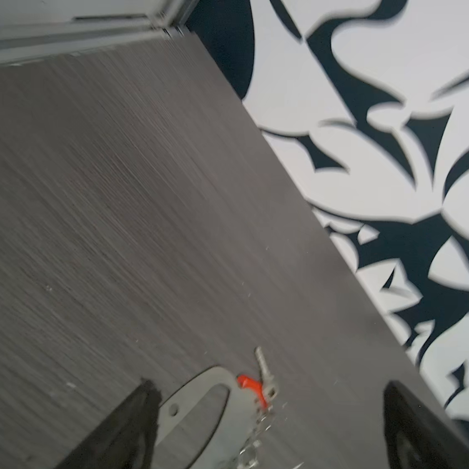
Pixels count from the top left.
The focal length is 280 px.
In the wrist camera view, aligning the jaws with the plate at 234,434 takes a move of 29 mm to the left and 182 mm down.
The distance between the lens and the plate at 234,434 is 261 mm.
